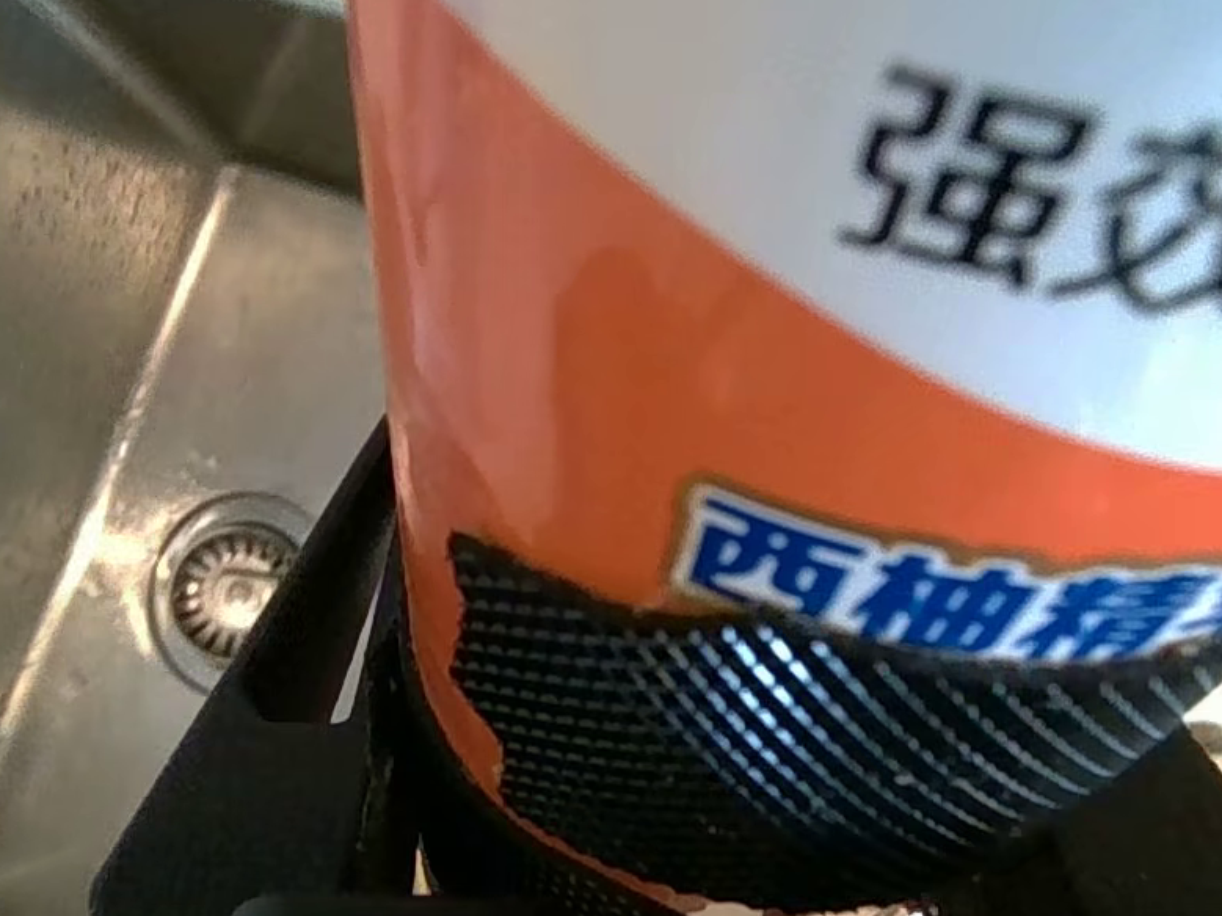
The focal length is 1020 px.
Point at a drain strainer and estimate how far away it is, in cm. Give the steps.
Pixel: (232, 546)
Edge pixels: (165, 657), (264, 495)
Size in the image = sqrt((264 - 165)^2 + (657 - 495)^2) = 190 px
Actual size ≈ 10.9 cm
Distance = focal length * actual size / size in the image = 1020 * 10.9 / 190 = 58.5 cm
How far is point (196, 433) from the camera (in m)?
0.608
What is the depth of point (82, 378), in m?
0.567
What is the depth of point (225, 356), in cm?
61.3
